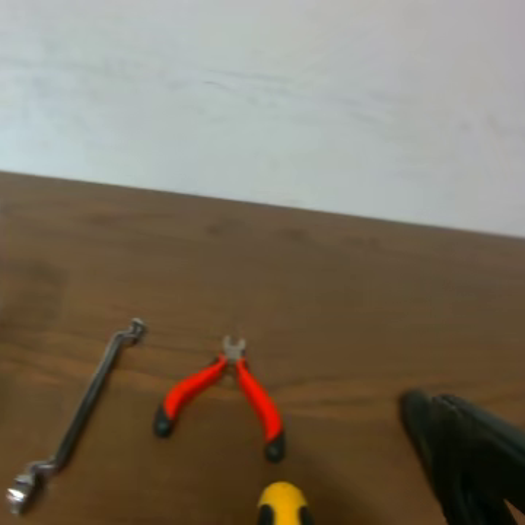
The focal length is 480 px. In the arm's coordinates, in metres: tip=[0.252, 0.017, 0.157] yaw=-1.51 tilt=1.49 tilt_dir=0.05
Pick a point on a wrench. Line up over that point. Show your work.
Wrench: at (44, 468)
Spot straight below the gripper: below the image
Offset right in the image ≈ -0.071 m
Offset up in the image ≈ 0.107 m
Image right, in the arm's axes = (cos(yaw), sin(yaw)) = (cos(-1.51), sin(-1.51)) = (0.061, -0.998)
Image up, in the arm's axes = (-sin(yaw), cos(yaw)) = (0.998, 0.061)
Move = offset right * image right + offset up * image up = -0.071 * (0.061, -0.998) + 0.107 * (0.998, 0.061) = (0.102, 0.077) m
New position = tip + move = (0.252, 0.017) + (0.102, 0.077) = (0.354, 0.094) m
Length of the move = sqrt(0.102^2 + 0.077^2) = 0.128 m
Lined up before moving (within 0.02 m)? 0.128 >= 0.02, so no
